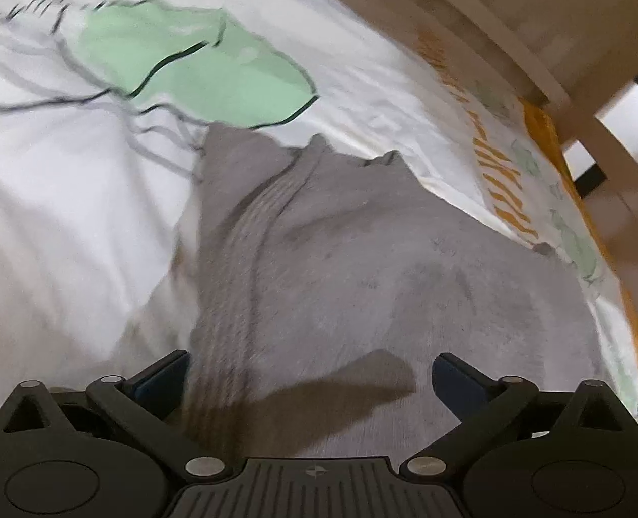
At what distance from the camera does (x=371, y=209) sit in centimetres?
19.2

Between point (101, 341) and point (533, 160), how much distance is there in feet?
2.900

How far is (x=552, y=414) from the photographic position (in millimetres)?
77

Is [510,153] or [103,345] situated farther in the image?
[510,153]

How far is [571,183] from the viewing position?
84.1 centimetres

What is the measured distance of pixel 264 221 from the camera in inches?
6.23

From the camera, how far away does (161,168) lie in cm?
16.5

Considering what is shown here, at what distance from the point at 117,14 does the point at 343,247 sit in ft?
0.906

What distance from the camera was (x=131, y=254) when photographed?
128 millimetres

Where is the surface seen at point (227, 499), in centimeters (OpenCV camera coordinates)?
(-1.5, 3.9, 5.0)

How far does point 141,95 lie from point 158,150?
0.160 ft

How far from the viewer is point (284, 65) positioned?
0.327m

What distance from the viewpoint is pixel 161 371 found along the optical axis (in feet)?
0.325

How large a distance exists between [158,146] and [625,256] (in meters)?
1.026

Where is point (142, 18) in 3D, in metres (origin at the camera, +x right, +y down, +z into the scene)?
(-0.156, -0.217, 0.256)

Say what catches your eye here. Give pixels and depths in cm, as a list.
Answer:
- grey garment [368, 262]: 17.0 cm
- bed [42, 236]: 10.9 cm

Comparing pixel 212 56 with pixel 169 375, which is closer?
pixel 169 375

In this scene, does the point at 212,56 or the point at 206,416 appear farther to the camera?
the point at 212,56
